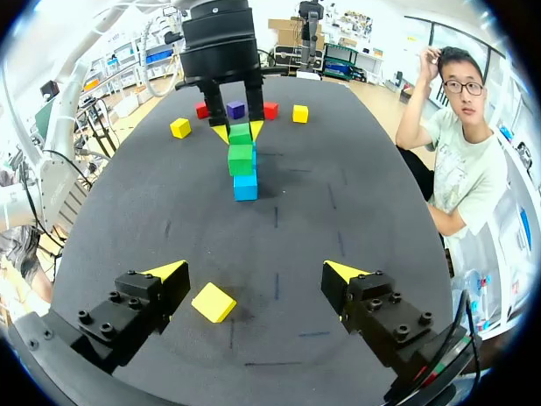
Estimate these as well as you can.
What's the distance from my viewpoint to pixel (382,225)?
Answer: 0.236 m.
Does pixel (350,102) sit beyond the 0.7 m mark from the camera? (yes/no)
Answer: No.
which is nearer, pixel (151,67) or pixel (355,97)
Answer: Pixel (355,97).
Which is closer to where the photo was taken from, pixel (223,313) or pixel (359,283)?
Answer: Pixel (359,283).
Find the depth of pixel (344,81).
Answer: 2.872 m.
